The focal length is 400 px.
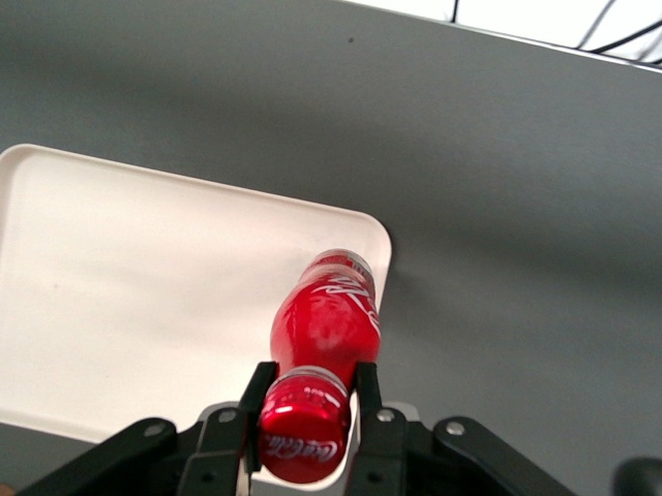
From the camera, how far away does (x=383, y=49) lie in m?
0.365

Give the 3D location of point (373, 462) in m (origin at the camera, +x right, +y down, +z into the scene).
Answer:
(0.008, 0.044, 0.081)

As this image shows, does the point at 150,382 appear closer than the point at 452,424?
No

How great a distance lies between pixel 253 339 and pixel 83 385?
0.174m

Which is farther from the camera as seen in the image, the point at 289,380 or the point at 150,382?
the point at 150,382

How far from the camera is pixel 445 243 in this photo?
373mm

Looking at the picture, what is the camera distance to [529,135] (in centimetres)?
36.7

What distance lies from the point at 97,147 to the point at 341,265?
289 millimetres

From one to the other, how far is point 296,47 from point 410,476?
0.368 metres

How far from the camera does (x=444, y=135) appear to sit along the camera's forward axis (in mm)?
368

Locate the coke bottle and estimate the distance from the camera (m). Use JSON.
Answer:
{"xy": [323, 330], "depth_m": 0.157}

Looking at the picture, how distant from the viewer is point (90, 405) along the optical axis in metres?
0.385

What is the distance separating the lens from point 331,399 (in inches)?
4.69

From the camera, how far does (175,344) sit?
0.380 m

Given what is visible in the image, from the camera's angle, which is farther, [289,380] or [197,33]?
[197,33]

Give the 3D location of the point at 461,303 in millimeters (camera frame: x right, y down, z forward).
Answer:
(119, 52, 375)

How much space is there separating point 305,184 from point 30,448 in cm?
37.5

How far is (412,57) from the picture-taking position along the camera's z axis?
365 millimetres
